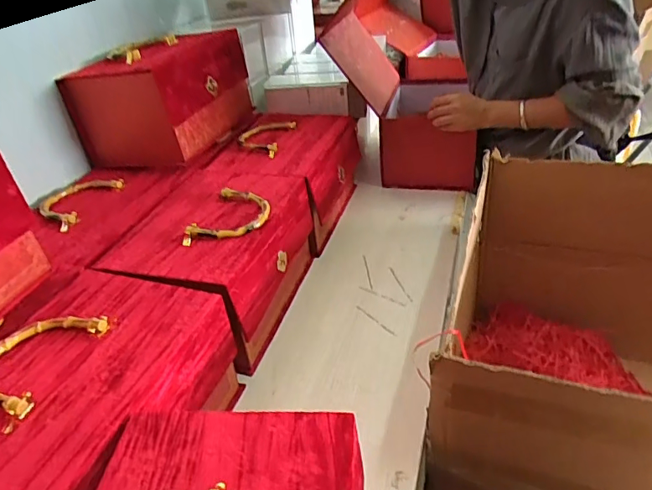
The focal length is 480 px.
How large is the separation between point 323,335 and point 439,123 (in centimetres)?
48.0

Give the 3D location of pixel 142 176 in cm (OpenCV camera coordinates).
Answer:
(-34.1, -12.7, 90.0)

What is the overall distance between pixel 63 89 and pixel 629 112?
3.248 ft

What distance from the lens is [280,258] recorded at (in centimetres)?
76.0

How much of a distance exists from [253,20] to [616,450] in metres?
1.051

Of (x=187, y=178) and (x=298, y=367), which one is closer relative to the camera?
(x=298, y=367)

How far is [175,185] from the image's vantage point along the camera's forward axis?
854 millimetres

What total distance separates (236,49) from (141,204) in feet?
1.337

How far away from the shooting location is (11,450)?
43.9cm

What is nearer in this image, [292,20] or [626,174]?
[626,174]

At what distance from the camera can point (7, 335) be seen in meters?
0.563

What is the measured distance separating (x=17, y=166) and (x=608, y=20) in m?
1.133

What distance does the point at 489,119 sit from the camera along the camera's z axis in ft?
3.042

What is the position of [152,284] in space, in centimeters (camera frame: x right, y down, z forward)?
(-22.4, 5.1, 62.3)

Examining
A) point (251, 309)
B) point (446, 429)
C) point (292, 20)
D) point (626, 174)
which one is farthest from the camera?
point (292, 20)

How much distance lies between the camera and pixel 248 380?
0.697 m

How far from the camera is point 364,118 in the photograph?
4.060 ft

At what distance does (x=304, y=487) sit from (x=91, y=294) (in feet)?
1.263

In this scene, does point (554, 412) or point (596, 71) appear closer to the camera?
point (554, 412)

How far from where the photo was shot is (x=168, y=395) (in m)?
0.518

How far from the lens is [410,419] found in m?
0.620

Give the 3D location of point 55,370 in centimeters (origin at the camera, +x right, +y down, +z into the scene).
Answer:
(-28.7, 13.3, 51.3)

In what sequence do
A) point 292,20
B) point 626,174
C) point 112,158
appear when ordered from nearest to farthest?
point 626,174 → point 112,158 → point 292,20
